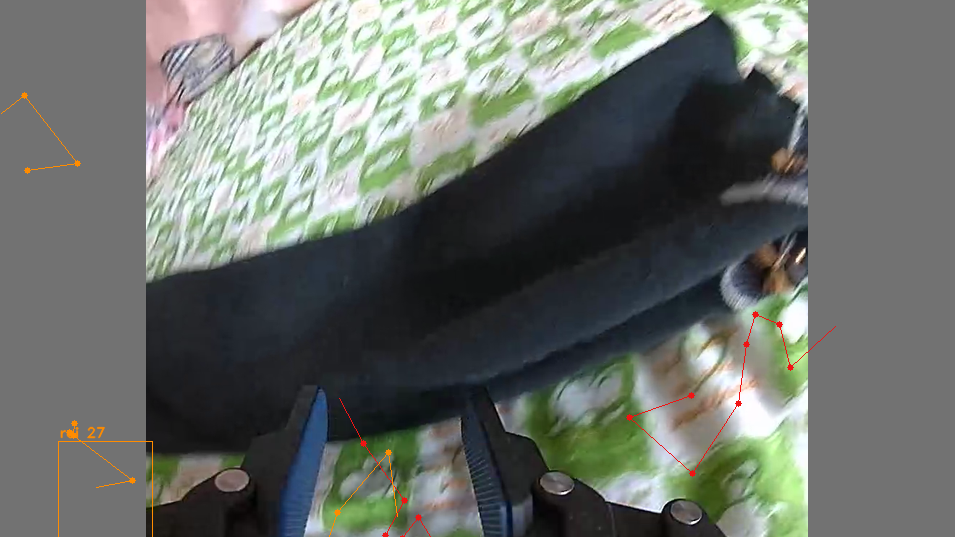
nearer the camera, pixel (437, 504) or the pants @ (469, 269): Pixel (437, 504).
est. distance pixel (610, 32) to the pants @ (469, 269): 17.8 cm.
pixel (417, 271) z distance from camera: 19.2 cm.
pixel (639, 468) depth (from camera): 10.5 cm.
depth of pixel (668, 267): 10.6 cm.
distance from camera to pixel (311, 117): 38.5 cm.
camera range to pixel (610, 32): 23.5 cm.
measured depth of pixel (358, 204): 25.9 cm.
